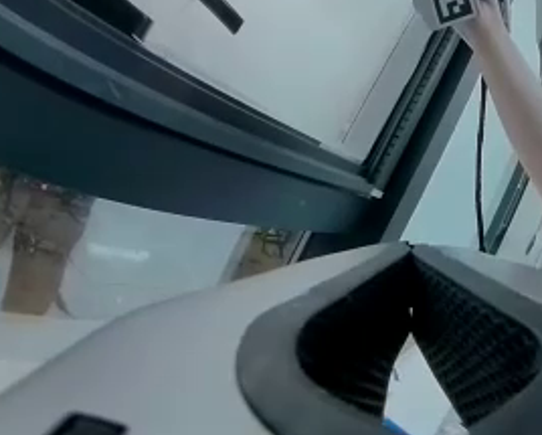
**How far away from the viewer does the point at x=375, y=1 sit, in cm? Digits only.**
33.8

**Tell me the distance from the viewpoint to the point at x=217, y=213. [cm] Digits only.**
31.3

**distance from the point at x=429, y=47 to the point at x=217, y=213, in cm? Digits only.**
37.7

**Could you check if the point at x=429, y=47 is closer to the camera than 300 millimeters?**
No

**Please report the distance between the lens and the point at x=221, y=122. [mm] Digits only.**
262

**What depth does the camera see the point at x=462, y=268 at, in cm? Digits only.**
8.5

